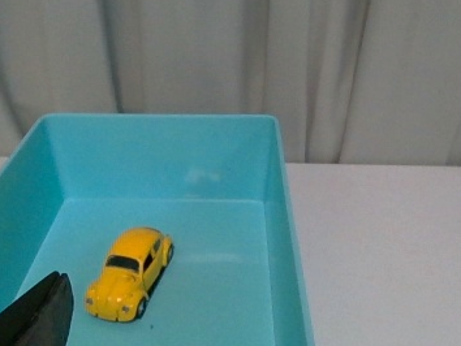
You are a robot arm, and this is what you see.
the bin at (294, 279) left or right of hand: right
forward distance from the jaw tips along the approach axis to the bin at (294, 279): 16.5 cm
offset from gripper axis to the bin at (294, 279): right: 3.4 cm, down: 15.0 cm
